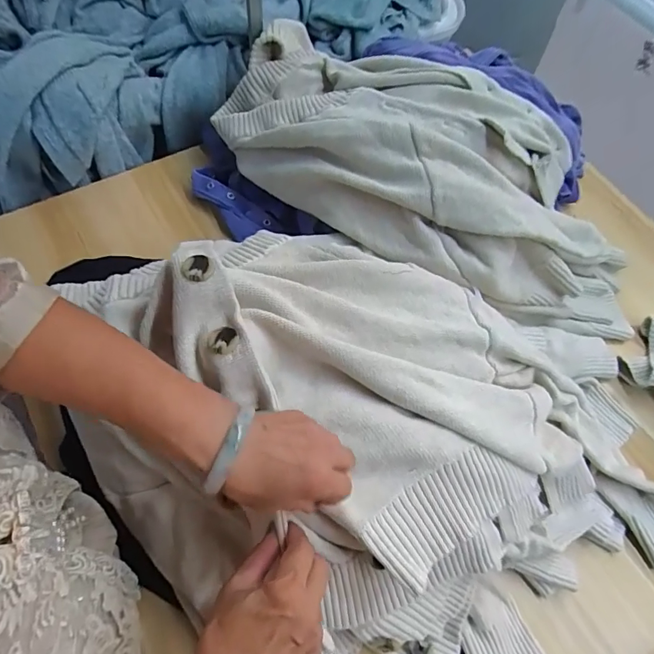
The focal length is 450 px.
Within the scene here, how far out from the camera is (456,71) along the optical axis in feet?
2.028

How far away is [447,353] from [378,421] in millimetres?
117

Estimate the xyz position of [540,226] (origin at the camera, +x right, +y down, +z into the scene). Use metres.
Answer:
(0.268, -0.127, 0.564)

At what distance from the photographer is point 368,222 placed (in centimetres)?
59.3

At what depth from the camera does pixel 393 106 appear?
1.979 feet

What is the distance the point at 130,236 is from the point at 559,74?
1.005m

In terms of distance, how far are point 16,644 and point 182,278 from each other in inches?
10.29

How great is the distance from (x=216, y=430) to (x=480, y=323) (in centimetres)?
31.8

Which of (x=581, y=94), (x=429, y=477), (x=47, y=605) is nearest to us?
(x=47, y=605)

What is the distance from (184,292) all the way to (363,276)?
194mm

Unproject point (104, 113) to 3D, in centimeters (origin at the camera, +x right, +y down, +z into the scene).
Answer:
(-33.3, -31.9, 67.3)

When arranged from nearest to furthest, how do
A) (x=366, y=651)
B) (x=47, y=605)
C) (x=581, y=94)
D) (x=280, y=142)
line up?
(x=47, y=605) < (x=366, y=651) < (x=280, y=142) < (x=581, y=94)

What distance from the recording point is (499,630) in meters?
0.489

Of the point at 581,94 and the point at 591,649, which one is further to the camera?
the point at 581,94

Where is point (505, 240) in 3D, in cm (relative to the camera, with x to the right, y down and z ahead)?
(22.3, -10.8, 56.1)

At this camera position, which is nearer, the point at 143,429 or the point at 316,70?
the point at 143,429

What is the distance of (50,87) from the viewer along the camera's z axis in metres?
0.641

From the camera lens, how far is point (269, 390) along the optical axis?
396 mm

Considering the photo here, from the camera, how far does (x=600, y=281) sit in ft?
2.238

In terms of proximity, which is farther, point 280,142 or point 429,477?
point 280,142

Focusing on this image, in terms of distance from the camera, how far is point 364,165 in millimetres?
583

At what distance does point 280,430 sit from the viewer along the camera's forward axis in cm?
33.7

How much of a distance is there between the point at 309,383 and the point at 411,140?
34.6 cm
